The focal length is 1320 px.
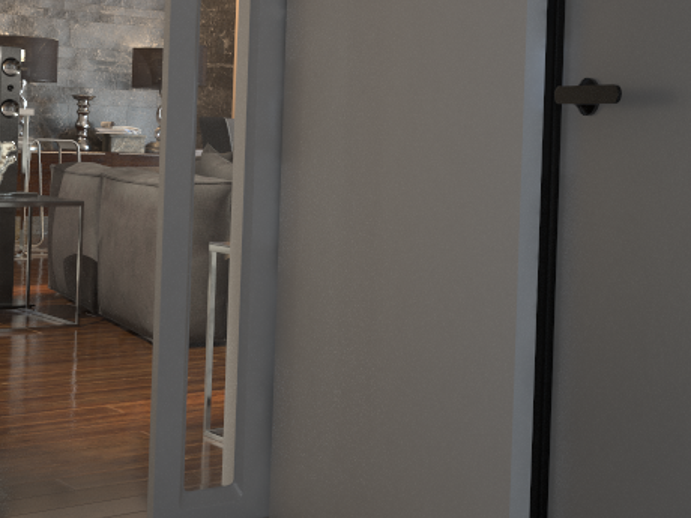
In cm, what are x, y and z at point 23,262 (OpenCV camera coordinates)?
(-206, 0, 908)

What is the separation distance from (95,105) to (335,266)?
9.79m

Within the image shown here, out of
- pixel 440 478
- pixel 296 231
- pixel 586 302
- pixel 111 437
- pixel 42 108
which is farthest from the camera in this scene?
pixel 42 108

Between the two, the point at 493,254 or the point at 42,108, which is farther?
the point at 42,108

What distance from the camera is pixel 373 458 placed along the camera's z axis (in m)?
2.65

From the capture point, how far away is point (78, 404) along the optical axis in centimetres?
448

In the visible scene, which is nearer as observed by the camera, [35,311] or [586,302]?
[586,302]

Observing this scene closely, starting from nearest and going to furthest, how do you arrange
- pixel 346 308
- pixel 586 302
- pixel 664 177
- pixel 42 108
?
1. pixel 664 177
2. pixel 586 302
3. pixel 346 308
4. pixel 42 108

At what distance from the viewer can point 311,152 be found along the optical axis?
293cm

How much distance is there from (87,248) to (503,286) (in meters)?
4.61

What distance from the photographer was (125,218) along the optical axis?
590 cm

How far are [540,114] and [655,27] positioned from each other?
1.00ft

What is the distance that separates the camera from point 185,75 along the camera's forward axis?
2969 mm

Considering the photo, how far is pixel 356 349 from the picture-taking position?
2.72 m

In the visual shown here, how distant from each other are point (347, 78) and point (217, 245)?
55 cm

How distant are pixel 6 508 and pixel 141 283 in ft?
7.94

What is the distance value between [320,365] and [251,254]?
0.36 meters

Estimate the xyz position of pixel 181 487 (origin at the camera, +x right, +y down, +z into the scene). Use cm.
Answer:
(-35, 50, 307)

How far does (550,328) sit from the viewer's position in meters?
2.13

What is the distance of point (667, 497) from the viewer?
186 centimetres

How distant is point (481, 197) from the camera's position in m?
2.24

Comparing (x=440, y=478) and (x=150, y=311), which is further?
(x=150, y=311)

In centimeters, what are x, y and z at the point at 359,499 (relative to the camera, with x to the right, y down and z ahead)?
(3, 48, 271)
